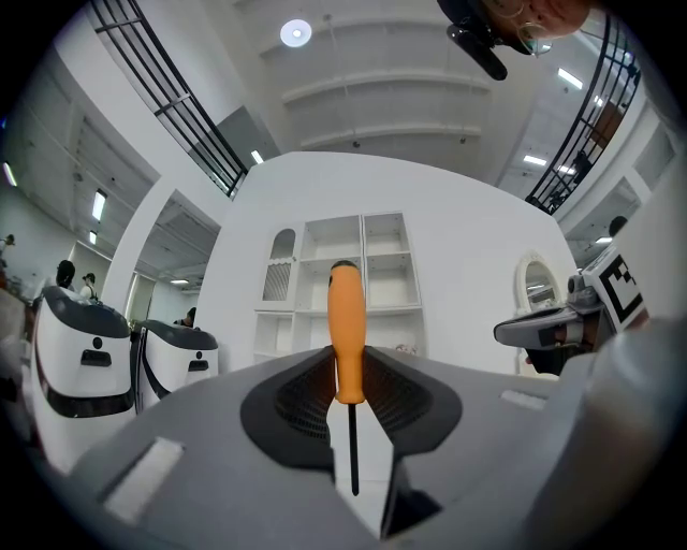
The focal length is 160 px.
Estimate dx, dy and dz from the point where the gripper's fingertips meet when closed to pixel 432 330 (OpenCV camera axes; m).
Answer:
(0.511, 0.295, 0.760)

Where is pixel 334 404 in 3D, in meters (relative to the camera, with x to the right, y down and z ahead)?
(-0.056, 0.681, 0.695)

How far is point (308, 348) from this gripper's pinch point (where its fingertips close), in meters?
1.016

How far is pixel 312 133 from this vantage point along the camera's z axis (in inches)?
138.47

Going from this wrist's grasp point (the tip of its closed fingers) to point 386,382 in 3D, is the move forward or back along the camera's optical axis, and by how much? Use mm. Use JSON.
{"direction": "back", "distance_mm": 33}

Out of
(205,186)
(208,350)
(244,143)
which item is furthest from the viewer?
(244,143)

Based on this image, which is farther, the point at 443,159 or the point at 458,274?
the point at 443,159

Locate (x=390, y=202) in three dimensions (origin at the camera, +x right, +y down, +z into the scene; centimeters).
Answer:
(38.4, -59.6, 129.4)

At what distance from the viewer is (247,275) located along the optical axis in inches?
51.32

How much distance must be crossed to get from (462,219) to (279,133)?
158.15 inches

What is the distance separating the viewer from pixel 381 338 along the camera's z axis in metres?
0.947

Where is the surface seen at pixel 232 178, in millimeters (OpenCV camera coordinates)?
(-1709, -1417, 1962)

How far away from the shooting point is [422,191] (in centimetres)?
128.2

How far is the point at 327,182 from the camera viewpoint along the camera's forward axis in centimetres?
155.8

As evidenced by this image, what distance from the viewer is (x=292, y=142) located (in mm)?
3420

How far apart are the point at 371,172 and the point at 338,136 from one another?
3.391 metres

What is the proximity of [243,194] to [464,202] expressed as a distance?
255.5cm

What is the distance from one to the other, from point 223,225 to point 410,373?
233.4cm

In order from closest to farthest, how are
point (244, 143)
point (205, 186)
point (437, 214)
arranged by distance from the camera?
point (437, 214), point (205, 186), point (244, 143)

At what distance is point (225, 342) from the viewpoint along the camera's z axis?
3.661 ft

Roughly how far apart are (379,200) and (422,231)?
1.532 ft

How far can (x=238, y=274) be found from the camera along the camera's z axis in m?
1.334

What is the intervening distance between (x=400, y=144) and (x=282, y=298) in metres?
4.897

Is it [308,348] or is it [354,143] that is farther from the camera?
[354,143]

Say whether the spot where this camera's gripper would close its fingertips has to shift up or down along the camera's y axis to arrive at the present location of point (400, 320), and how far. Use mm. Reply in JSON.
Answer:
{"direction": "down", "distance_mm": 252}

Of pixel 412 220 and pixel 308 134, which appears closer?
pixel 412 220

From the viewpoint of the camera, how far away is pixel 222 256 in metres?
1.483
